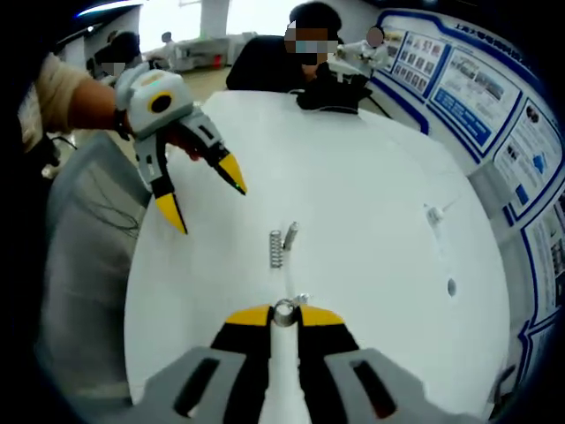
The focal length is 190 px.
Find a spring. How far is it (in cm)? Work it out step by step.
Pixel: (275, 238)
Edges: (276, 230), (276, 268)
Span in pixels = 268 - 230 = 38 px
Physical span ~ 5.2 cm
Depth = focal length * physical span / span in pixels = 190 * 5.2 / 38 = 26.0 cm
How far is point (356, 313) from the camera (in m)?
0.222
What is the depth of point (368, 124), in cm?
53.7
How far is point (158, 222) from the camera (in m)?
0.246
